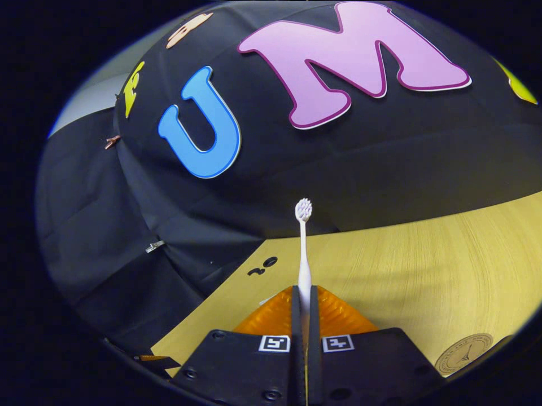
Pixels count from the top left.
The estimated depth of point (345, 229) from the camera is 0.440 m.
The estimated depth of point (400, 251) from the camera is 0.280 m.
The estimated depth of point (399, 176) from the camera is 0.275 m.
